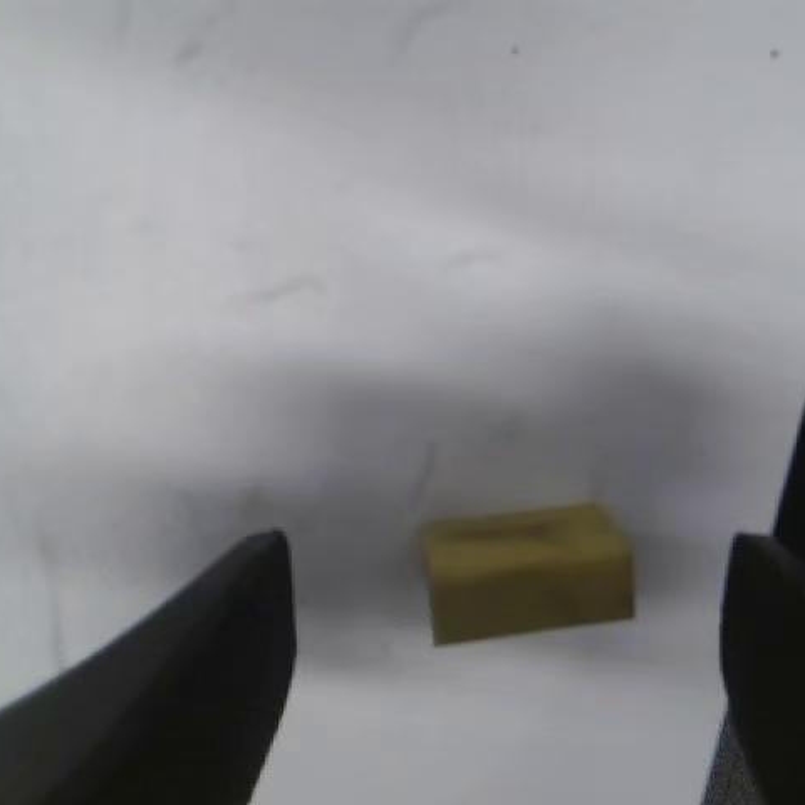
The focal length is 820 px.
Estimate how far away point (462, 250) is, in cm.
13.4
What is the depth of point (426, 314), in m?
0.14
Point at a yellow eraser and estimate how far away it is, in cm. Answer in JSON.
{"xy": [527, 571], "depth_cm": 13.1}
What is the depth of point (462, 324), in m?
0.14
